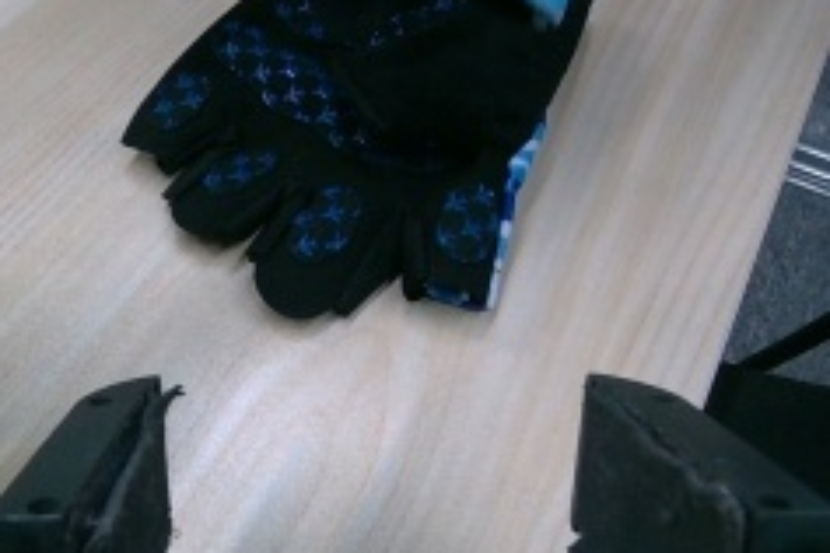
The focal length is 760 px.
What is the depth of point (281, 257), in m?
0.157
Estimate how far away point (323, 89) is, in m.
0.175
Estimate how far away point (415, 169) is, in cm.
16.5
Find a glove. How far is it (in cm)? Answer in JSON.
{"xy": [334, 159], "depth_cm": 16.8}
